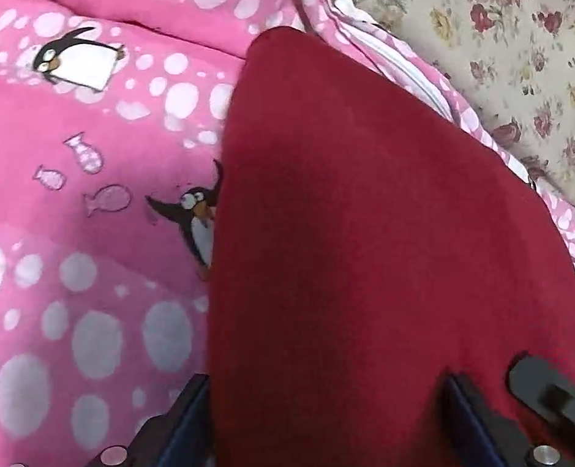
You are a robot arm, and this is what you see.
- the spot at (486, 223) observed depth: 145 mm
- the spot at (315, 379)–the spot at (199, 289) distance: 62 mm
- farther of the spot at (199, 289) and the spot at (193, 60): the spot at (193, 60)
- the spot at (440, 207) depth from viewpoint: 135 mm
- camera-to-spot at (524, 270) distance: 144 mm
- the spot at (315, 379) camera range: 90 mm
